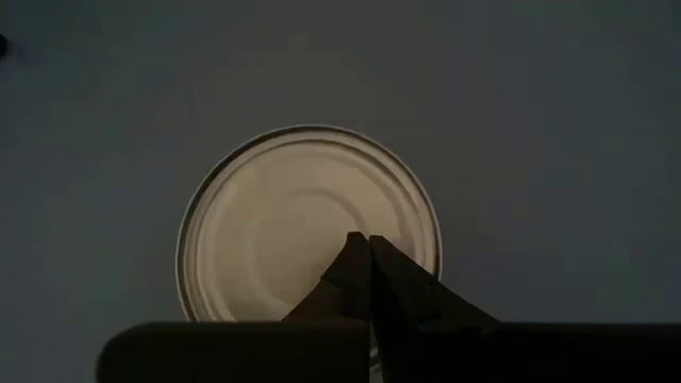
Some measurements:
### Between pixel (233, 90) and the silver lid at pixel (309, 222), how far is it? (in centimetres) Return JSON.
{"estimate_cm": 8.6}

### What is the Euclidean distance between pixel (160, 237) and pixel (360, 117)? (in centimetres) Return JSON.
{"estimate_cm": 10.6}

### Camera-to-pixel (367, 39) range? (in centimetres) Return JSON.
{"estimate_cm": 17.2}

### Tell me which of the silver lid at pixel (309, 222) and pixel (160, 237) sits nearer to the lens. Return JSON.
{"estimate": "silver lid at pixel (309, 222)"}

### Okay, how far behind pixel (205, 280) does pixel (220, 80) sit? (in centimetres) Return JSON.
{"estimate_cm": 4.8}

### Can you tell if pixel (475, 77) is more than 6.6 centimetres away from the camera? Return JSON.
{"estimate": true}

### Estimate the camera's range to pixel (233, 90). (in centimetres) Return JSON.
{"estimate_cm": 17.0}

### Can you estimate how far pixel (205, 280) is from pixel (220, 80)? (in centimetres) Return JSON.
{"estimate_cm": 10.1}

